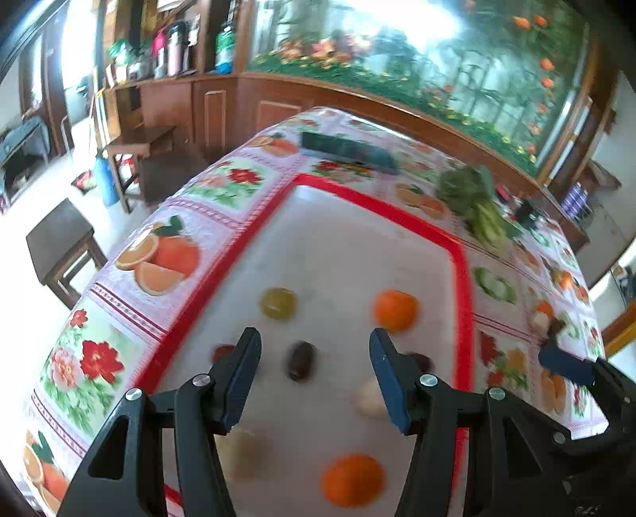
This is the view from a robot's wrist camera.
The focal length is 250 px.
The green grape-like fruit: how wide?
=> 2.6 centimeters.
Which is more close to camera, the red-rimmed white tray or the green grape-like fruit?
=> The green grape-like fruit.
